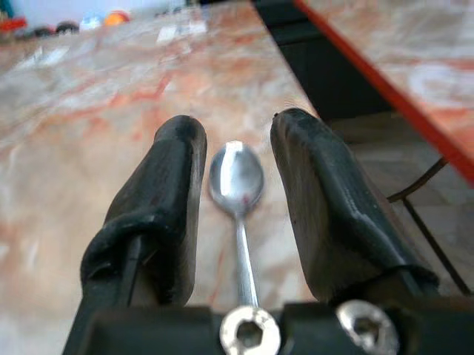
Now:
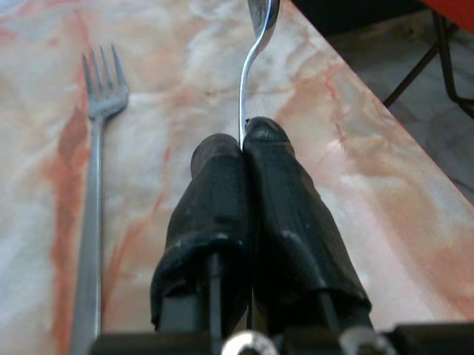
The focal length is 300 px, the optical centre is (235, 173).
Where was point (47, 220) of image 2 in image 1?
hidden
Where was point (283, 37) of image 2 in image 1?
hidden
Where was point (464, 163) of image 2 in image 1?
out of view
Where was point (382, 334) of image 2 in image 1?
on the gripper
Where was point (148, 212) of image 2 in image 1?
hidden
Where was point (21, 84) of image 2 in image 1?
[105, 169]
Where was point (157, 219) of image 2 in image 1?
hidden
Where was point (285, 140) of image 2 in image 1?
on the gripper
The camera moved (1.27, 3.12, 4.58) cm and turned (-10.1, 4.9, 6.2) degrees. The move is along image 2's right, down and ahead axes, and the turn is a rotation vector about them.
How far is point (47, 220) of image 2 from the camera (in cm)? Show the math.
Match in image 1: hidden, so can't triangulate
Depth by eye ≈ 13.4 cm
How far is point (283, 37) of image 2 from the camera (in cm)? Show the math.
Match in image 1: hidden, so can't triangulate
Depth by eye ≈ 21.0 cm
